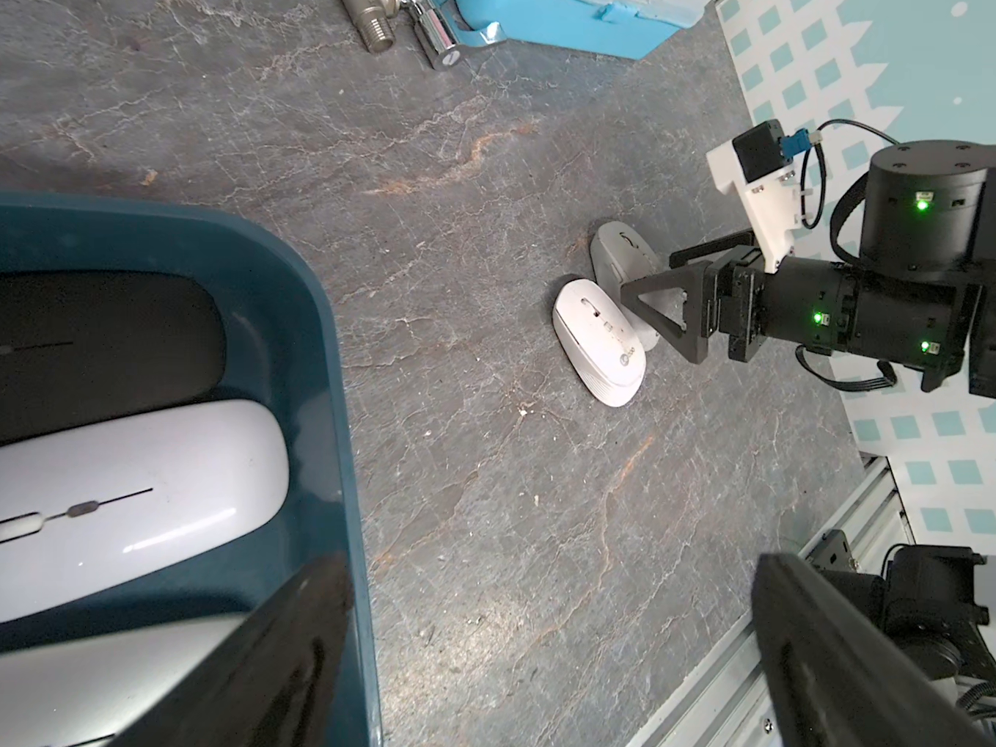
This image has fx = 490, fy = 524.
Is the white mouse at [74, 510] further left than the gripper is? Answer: Yep.
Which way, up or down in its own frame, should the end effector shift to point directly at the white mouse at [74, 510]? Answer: Down.
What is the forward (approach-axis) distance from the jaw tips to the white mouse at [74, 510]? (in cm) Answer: 6.7 centimetres.
